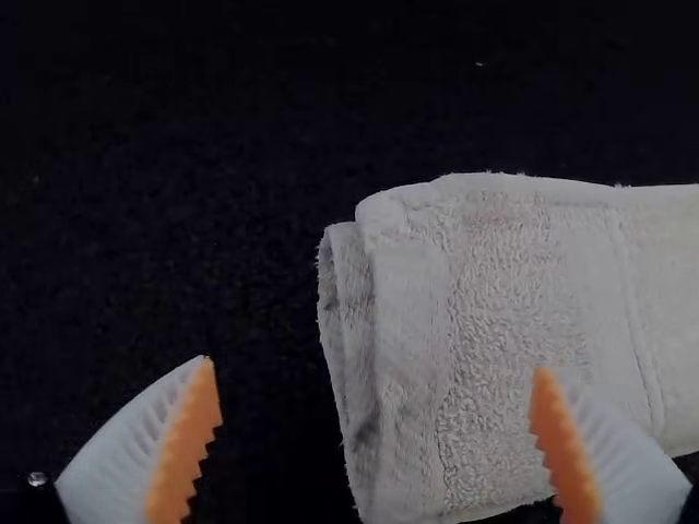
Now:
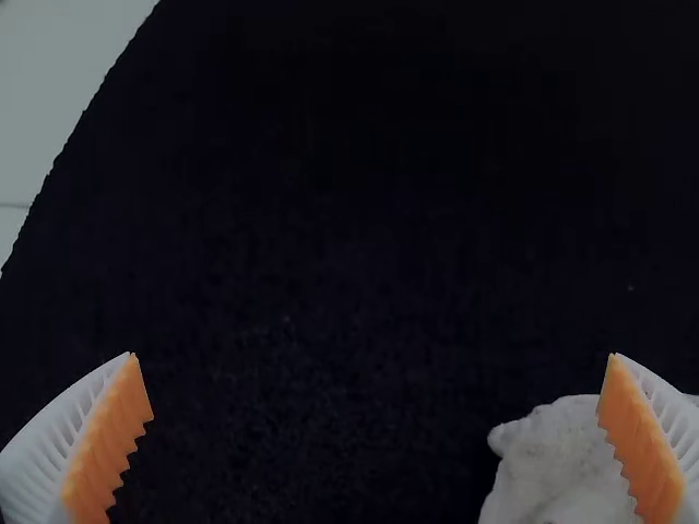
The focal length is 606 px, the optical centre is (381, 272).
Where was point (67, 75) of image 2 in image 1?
out of view
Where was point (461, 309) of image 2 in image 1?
[236, 120]
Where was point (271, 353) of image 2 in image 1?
[20, 224]
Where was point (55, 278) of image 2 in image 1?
out of view
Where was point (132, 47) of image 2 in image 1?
out of view
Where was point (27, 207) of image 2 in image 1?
out of view
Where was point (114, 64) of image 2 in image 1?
out of view
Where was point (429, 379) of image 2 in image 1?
[196, 215]
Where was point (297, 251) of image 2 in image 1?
[51, 102]
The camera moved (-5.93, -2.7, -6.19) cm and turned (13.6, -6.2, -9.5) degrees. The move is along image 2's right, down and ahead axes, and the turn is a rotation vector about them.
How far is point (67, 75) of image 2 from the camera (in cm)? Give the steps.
Same point in image 1: out of view, so can't triangulate
Depth by eye ≈ 34.3 cm
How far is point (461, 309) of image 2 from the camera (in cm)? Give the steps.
Same point in image 1: (236, 120)
Lens distortion: too large to triangulate
Depth by eye ≈ 27.2 cm
